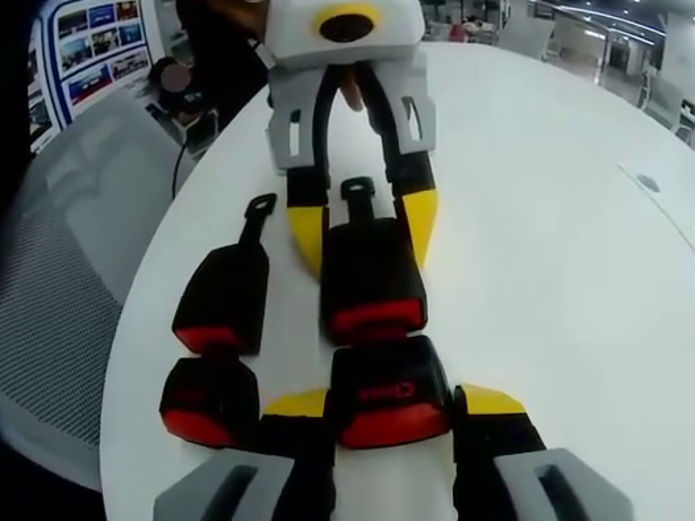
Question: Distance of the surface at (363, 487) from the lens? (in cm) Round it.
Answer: roughly 10cm

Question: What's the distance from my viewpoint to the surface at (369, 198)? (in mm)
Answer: roughly 218mm

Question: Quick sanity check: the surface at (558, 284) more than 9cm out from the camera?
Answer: yes

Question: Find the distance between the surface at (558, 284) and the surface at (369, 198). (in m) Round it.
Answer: roughly 0.15m

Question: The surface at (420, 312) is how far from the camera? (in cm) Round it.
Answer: roughly 12cm

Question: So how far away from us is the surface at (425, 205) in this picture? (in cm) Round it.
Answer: roughly 15cm

